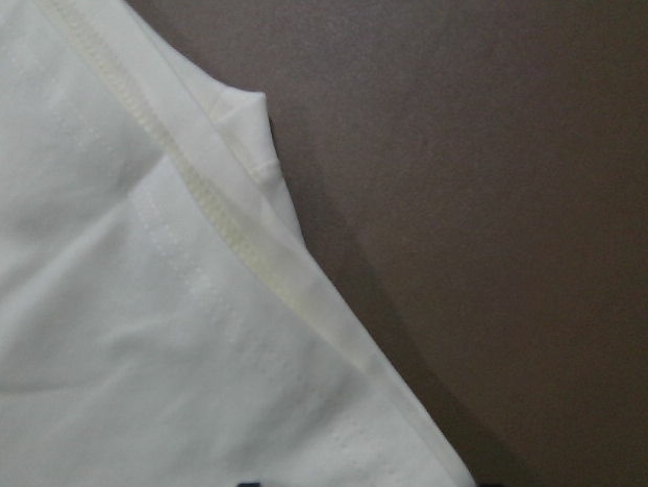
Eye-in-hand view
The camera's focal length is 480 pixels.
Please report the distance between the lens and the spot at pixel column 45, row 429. 15.4cm
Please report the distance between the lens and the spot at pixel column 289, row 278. 15.0cm
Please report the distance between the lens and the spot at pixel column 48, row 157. 16.0cm
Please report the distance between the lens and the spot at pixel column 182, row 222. 15.3cm
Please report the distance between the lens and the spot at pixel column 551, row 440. 14.1cm
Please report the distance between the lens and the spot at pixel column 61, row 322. 15.5cm
